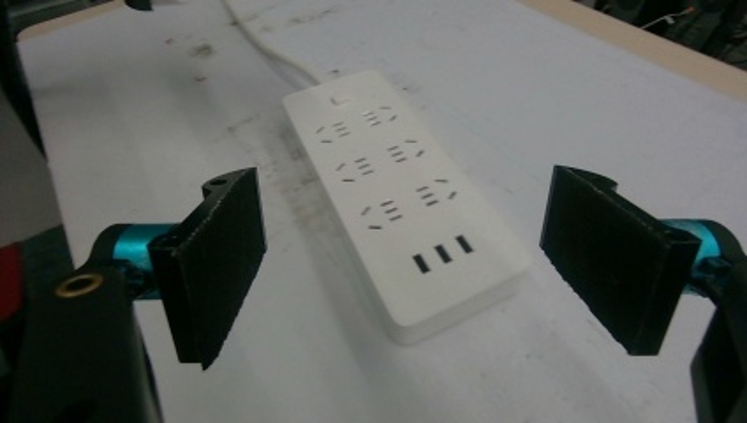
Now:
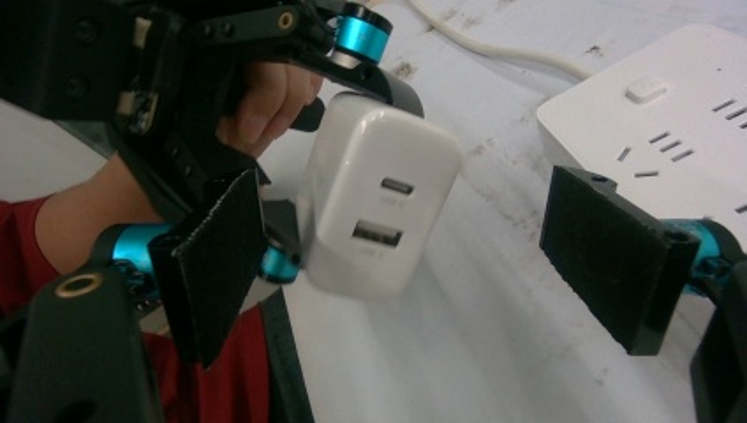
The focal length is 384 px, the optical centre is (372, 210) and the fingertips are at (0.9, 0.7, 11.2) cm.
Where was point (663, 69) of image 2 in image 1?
[351, 89]
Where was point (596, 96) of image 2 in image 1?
[317, 97]
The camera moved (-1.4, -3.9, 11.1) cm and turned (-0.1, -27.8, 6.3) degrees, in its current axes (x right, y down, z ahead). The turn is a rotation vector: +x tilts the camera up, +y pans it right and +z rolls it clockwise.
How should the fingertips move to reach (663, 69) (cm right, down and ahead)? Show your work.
Match in image 1: (351, 89)
Lens distortion: small
Without the rotation = (351, 89) rotated by (0.1, 27.8, -6.3) degrees = (533, 70)
Disparity in x = 533 − 663 = -130 px
Pixels from centre = 533 − 372 = 161 px
Depth = (focal length × move right − pixels from centre × move ahead) ÷ disparity = (384 × (-1.4) − 161 × 11.1) ÷ (-130) = (-537.6 − 1787.1) ÷ (-130) = -2324.7 ÷ (-130) = 17.9 cm
Right of the camera ≈ 13.7 cm
Down from the camera ≈ -6.7 cm
Offset = (right, down, depth) − fingertips = (13.7, -6.7, 17.9) − (0.9, 0.7, 11.2) = (12.8, -7.4, 6.7) cm
Would the fingertips close on that exact spot? no
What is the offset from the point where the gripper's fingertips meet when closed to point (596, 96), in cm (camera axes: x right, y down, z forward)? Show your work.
Match in image 1: (317, 97)
Lens distortion: small
Without the rotation = (317, 97) rotated by (0.1, 27.8, -6.3) degrees = (496, 88)
Disparity in x = 496 − 596 = -100 px
Pixels from centre = 496 − 372 = 124 px
Depth = (focal length × move right − pixels from centre × move ahead) ÷ disparity = (384 × (-1.4) − 124 × 11.1) ÷ (-100) = (-537.6 − 1376.4) ÷ (-100) = -1914 ÷ (-100) = 19.1 cm
Right of the camera = (x − centre x) × depth ÷ focal length = (596 − 372) × 19.1 ÷ 384 = 11.1 cm
Down from the camera = (y − centre y) × depth ÷ focal length = (96 − 210) × 19.1 ÷ 384 = -5.7 cm
Offset = (right, down, depth) − fingertips = (11.1, -5.7, 19.1) − (0.9, 0.7, 11.2) = (10.2, -6.4, 7.9) cm
Would the fingertips close on that exact spot? no
